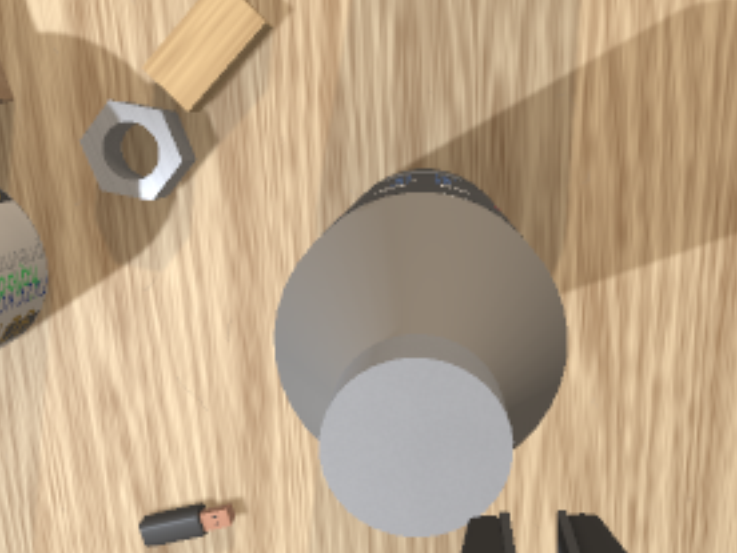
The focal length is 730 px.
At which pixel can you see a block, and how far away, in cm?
[206,46], 26.6 cm

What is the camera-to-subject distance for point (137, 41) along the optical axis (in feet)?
0.921

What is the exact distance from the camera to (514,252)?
153 mm

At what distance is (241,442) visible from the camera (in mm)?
309

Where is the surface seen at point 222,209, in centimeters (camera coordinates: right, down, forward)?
(-5.6, -2.5, 29.0)

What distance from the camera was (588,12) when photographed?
0.265m

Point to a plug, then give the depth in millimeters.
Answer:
(185, 522), 307 millimeters

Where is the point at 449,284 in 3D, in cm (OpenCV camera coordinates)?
(1.6, 0.2, 13.8)

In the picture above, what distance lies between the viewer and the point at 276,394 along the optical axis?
0.996 feet

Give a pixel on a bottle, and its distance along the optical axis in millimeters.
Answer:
(420, 394), 109 millimeters

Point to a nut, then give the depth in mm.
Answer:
[113,161], 280 mm

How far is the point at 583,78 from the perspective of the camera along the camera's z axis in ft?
0.883

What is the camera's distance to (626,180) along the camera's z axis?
0.902ft

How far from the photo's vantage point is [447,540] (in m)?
0.311
